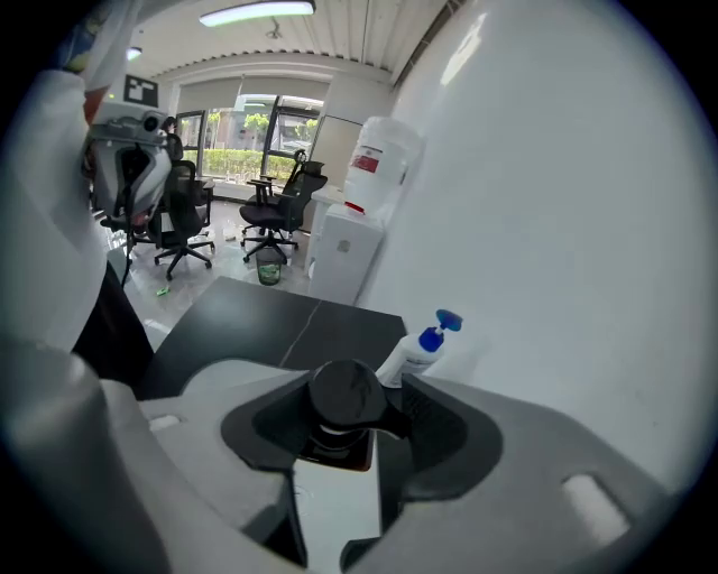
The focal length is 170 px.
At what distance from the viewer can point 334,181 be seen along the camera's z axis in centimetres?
245.3

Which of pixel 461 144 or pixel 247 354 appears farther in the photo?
pixel 461 144

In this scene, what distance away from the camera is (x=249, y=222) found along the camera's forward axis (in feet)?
4.497

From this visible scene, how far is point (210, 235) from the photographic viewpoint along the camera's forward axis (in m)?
1.680

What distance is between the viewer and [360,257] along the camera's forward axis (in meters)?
0.838

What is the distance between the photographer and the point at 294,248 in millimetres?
2048

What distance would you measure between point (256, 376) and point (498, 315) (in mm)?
374

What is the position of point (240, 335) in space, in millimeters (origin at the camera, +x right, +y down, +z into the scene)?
(-213, 85, 260)

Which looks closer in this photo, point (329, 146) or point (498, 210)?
point (498, 210)

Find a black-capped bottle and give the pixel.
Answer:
(343,396)

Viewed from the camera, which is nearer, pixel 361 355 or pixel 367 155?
pixel 361 355

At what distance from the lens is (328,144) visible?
6.967 feet

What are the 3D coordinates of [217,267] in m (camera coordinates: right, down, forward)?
(-1.385, -0.199, 1.350)

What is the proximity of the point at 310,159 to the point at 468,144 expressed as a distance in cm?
279.5

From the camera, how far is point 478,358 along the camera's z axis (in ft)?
0.672

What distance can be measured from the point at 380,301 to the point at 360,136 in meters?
0.726

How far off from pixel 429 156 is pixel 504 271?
53.5 centimetres

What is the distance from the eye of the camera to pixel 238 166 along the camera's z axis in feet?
8.414
